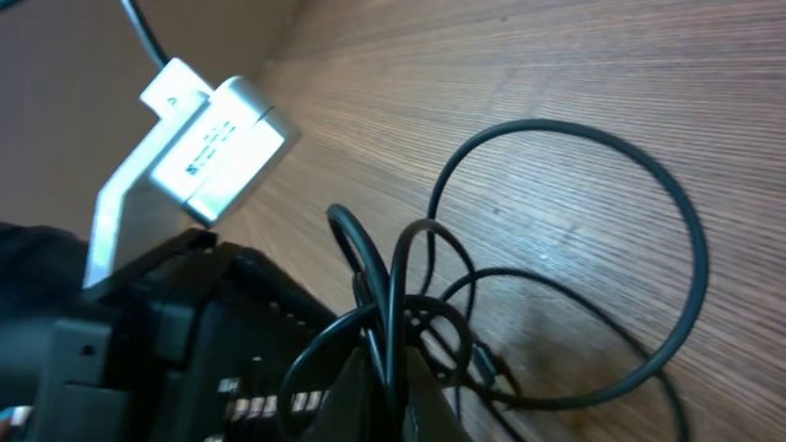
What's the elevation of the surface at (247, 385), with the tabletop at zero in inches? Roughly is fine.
5
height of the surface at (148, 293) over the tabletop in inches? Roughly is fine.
6
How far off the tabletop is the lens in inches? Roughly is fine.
7
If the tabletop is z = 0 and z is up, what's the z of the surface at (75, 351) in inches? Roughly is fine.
7
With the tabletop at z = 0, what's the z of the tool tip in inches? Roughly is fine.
4
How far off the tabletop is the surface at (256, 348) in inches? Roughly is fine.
5
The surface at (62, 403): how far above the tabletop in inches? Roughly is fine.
6
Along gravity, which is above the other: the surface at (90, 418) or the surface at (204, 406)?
surface at (90, 418)
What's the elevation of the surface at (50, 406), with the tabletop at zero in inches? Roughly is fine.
6
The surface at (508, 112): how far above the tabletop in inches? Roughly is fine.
0
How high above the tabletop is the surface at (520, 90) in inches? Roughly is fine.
0
